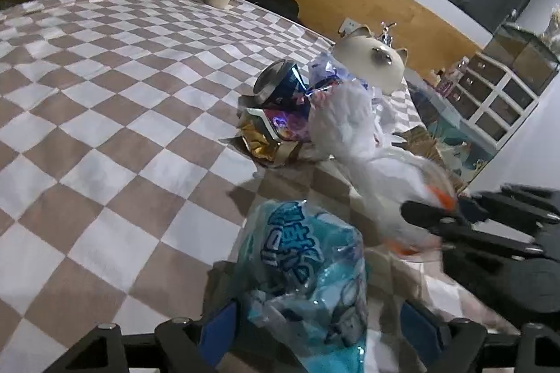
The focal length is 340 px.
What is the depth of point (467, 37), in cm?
147.8
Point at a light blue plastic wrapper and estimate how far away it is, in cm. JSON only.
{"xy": [299, 276], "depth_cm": 14.6}
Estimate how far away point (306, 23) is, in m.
1.491
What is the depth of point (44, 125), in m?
0.172
